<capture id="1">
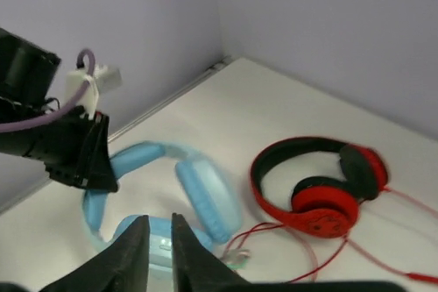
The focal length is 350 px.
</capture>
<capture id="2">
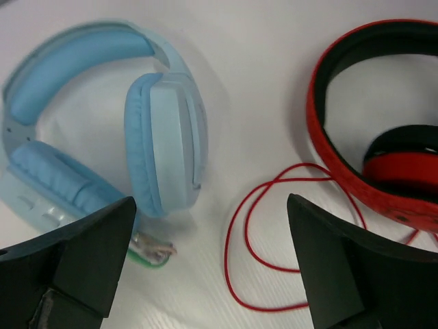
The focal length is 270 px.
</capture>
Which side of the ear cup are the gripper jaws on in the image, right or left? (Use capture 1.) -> left
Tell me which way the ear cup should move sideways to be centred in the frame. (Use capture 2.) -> right
